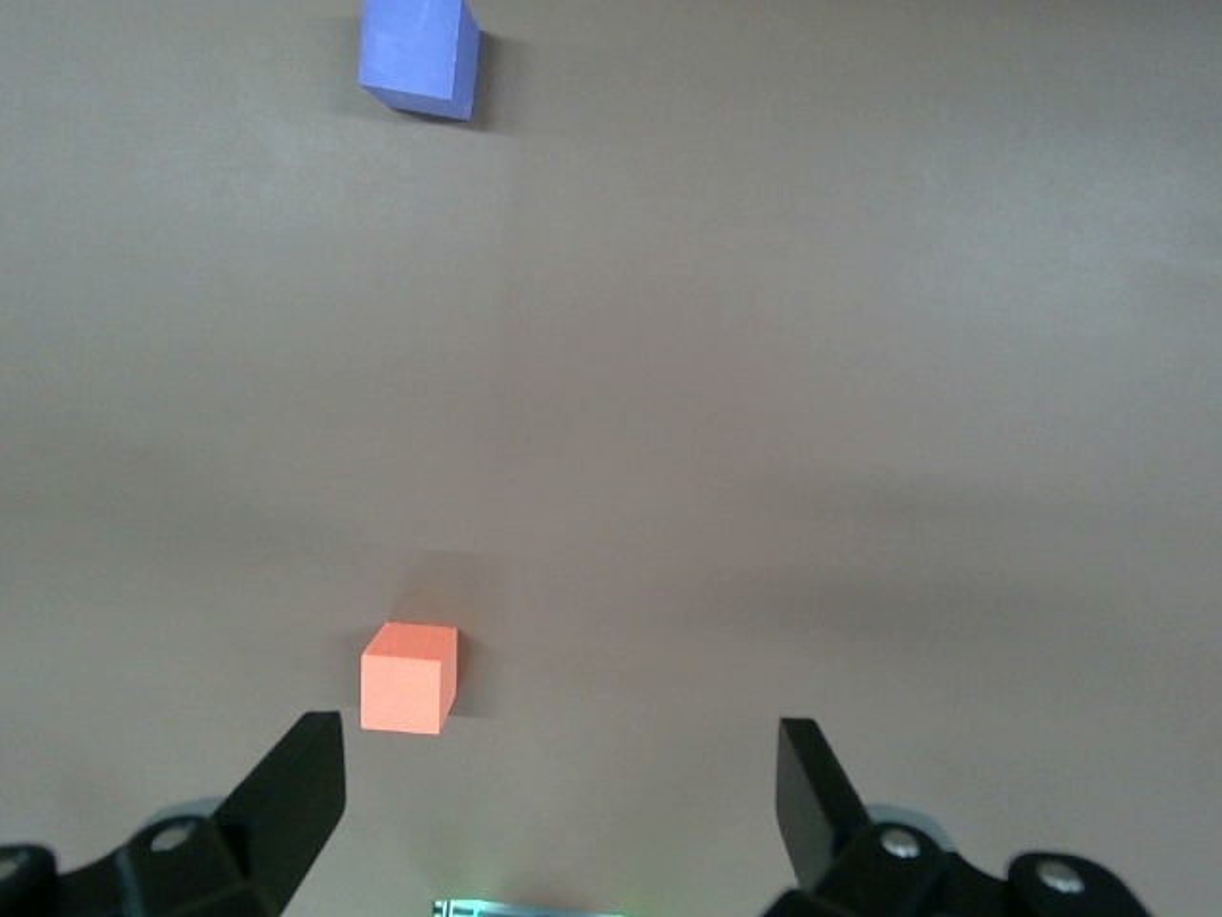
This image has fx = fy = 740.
1. In top-left-origin pixel coordinates, would checking whether the y of the blue block at <417, 42> exceeds the y of the orange block at <409, 663> return true?
no
2. If each half of the frame held a separate inventory, which half's inventory, right or left, would be missing the blue block at <417, 42>?
right
